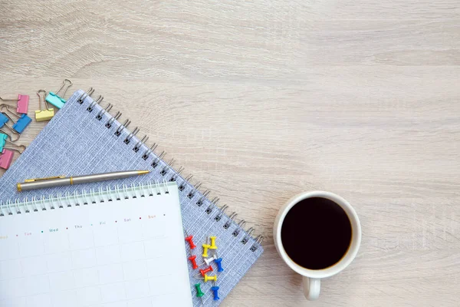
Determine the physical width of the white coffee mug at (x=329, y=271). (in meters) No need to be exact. 0.09
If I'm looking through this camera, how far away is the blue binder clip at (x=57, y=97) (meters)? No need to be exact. 0.75
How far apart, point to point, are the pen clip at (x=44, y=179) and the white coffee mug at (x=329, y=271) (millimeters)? 306
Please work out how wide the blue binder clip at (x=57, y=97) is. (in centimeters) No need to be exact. 2
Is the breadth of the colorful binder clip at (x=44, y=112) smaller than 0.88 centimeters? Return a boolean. False
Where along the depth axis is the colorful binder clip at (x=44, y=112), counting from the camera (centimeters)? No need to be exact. 75
